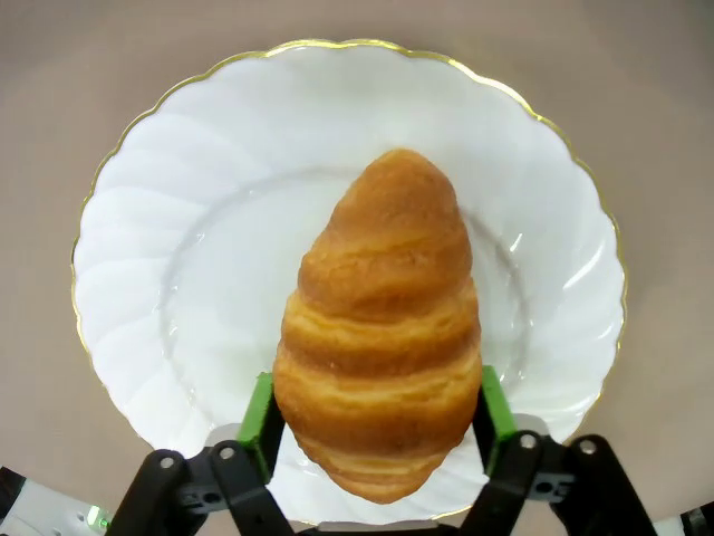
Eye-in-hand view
the croissant width, estimated - 2.4 in
d(the plate at (219,187), the croissant at (377,365)) - 2.8 in
